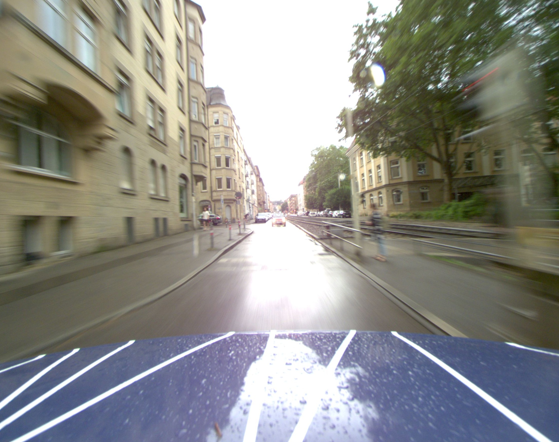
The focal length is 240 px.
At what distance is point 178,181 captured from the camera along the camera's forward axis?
1544 centimetres

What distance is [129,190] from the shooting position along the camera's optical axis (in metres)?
10.4

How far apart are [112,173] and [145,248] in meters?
3.45

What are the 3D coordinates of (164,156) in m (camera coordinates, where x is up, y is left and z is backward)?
(3.76, 6.81, -13.56)

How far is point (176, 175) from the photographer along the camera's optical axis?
49.6ft

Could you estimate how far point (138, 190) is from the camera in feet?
35.7

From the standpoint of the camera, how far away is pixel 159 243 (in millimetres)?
11889

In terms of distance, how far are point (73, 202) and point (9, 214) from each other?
1.86 metres

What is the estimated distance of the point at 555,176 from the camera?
1086 inches

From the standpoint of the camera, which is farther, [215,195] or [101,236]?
[215,195]

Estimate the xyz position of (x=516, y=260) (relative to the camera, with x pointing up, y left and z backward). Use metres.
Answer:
(-0.50, -3.00, -3.09)

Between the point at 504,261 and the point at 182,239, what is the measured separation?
13.3m

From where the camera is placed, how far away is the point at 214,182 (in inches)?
1357

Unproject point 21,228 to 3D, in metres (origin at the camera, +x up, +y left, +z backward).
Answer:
(-0.21, 7.11, -6.31)

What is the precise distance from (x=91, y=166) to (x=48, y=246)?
3.11m

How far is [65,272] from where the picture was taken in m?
6.42

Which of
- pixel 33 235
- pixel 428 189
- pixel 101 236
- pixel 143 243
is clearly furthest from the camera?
pixel 428 189

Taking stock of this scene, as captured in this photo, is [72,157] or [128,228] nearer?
[72,157]

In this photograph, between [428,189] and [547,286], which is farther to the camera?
[428,189]

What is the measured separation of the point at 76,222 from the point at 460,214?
25867mm

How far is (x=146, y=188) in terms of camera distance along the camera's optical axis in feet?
38.0

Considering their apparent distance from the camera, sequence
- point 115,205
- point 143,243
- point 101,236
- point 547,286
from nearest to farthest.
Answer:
point 547,286 < point 101,236 < point 115,205 < point 143,243

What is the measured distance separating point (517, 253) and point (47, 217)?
33.1 feet
